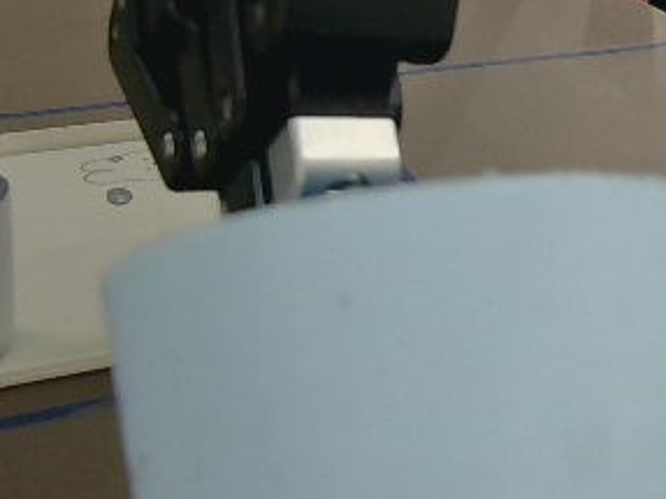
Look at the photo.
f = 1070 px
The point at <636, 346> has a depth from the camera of 117 millimeters.
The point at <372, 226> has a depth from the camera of 112 millimeters.
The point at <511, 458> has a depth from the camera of 114 millimeters.
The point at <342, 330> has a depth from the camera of 113 millimeters.
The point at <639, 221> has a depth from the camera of 117 millimeters.
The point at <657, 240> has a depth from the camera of 118 millimeters.
